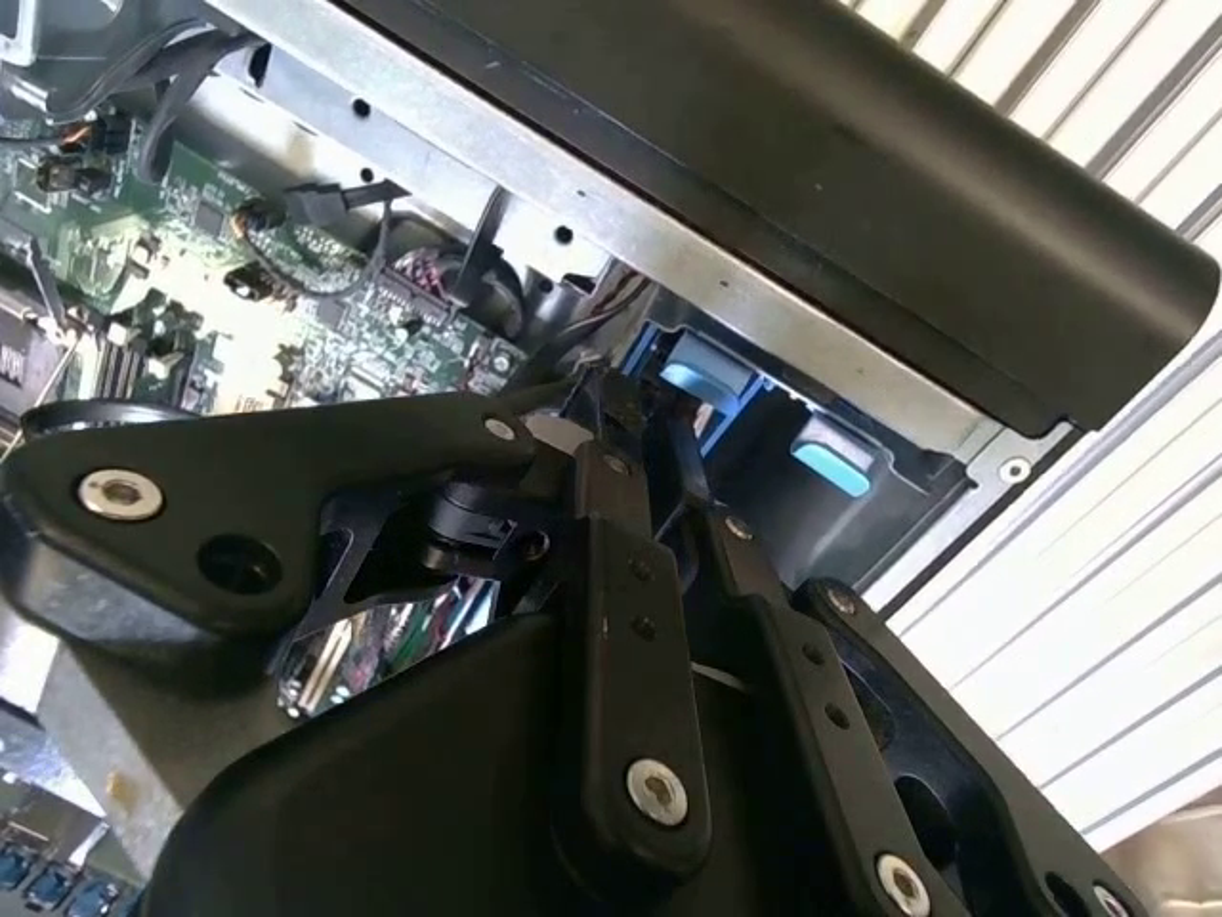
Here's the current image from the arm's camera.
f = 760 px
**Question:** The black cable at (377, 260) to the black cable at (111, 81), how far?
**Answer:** 0.129 metres

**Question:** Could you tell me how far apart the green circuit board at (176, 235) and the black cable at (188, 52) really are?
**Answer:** 0.155 metres

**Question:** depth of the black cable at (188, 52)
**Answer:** 0.175 metres

